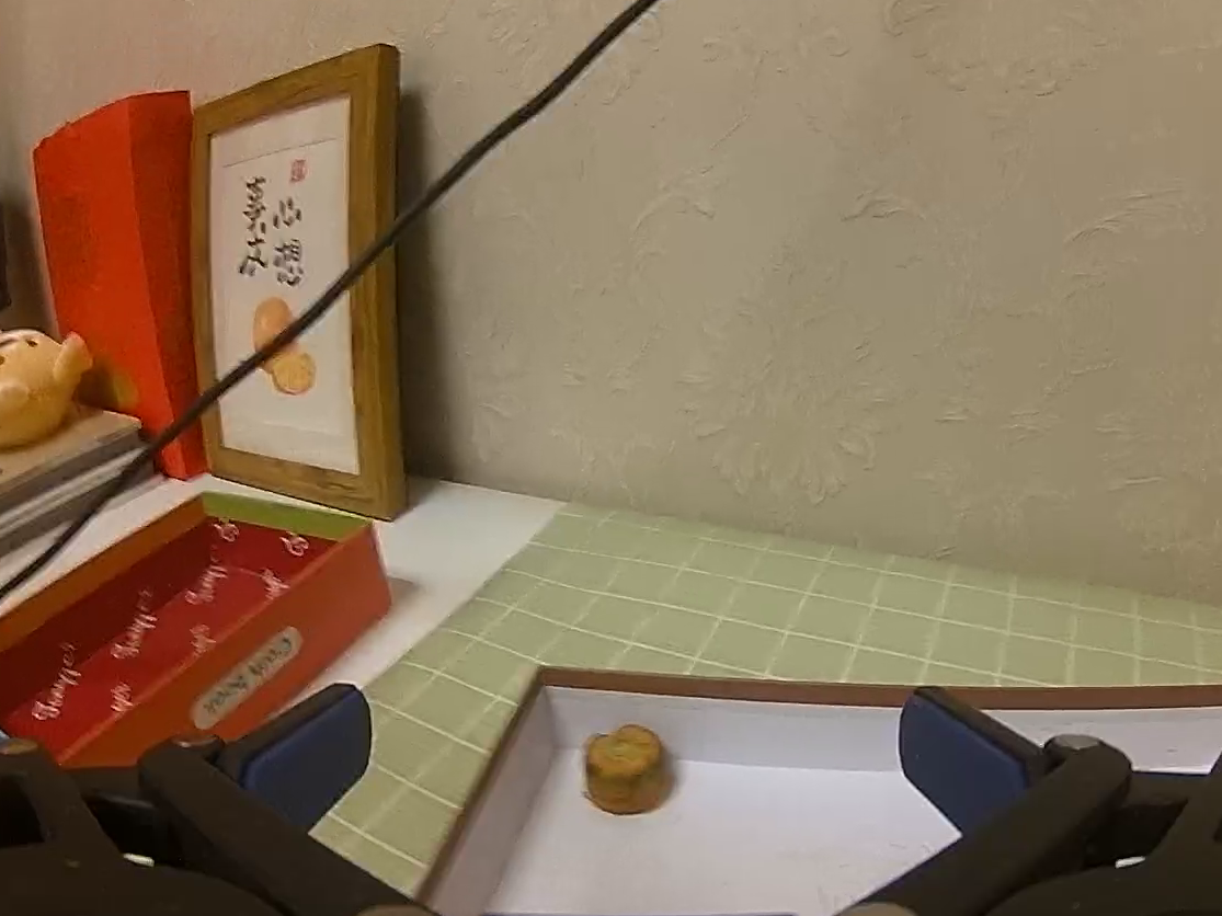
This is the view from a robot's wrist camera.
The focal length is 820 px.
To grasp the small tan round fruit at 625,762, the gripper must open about 3.5 centimeters.
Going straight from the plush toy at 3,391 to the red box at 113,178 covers 22.2 centimeters.
